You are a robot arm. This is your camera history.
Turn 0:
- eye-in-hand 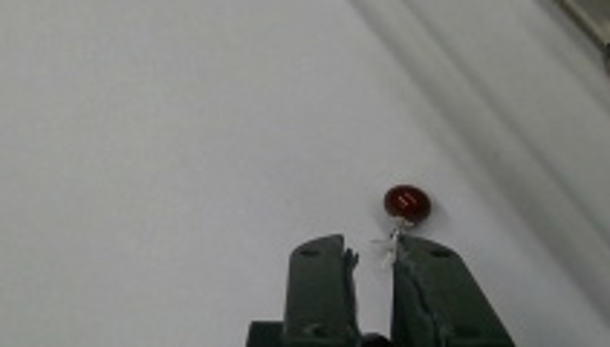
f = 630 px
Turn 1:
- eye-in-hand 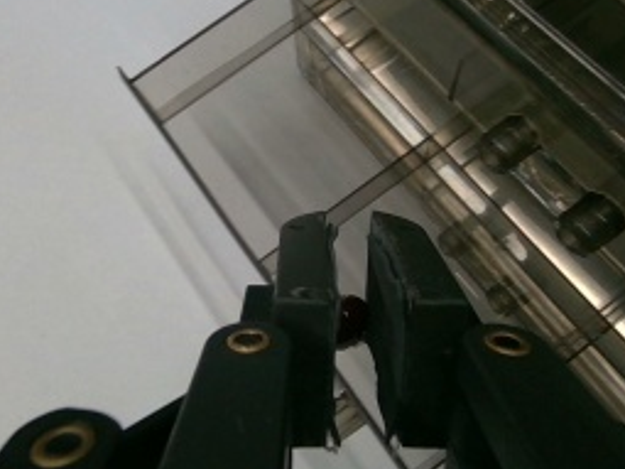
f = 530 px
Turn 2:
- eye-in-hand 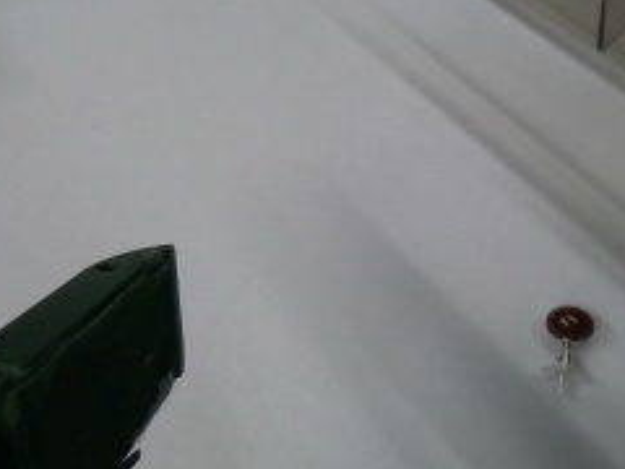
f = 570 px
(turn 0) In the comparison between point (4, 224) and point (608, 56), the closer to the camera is point (608, 56).
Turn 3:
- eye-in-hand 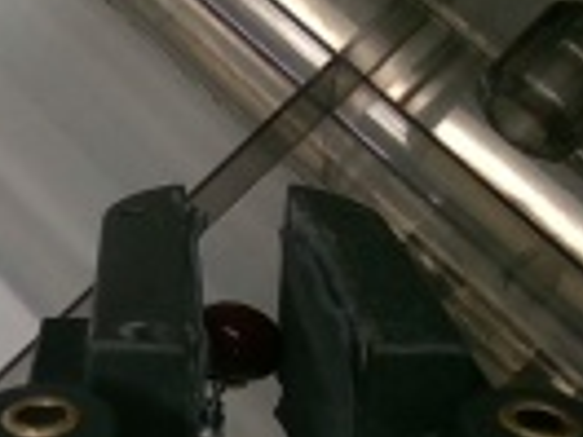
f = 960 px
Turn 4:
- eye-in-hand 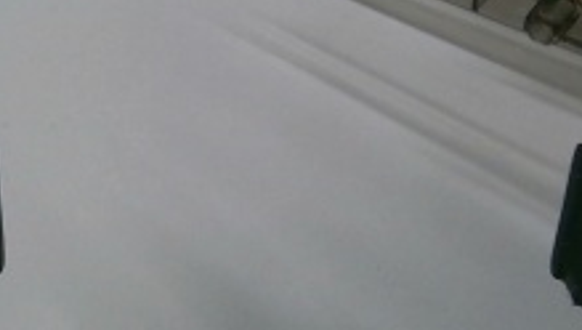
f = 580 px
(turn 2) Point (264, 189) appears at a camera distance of 185 millimeters.
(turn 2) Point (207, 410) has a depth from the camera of 165 millimeters.
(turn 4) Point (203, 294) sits 171 millimeters from the camera.
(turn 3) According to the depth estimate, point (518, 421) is 74 millimeters from the camera.
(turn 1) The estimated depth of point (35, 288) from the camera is 213 millimeters.
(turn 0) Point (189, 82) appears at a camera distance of 177 millimeters.
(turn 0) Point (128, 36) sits 186 millimeters from the camera.
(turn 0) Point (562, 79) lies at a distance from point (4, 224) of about 151 millimeters.
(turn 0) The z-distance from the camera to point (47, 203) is 169 millimeters.
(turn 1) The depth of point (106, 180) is 226 millimeters.
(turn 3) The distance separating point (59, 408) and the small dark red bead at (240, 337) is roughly 27 millimeters.
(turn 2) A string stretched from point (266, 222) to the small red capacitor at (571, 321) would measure 94 millimeters.
